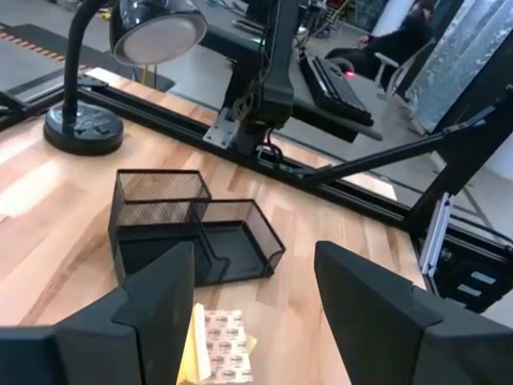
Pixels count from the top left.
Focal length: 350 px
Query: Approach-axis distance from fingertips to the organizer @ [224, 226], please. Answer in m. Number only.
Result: 0.38
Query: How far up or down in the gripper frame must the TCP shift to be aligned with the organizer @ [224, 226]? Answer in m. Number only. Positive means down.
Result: 0.17
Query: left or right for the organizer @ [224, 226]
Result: left
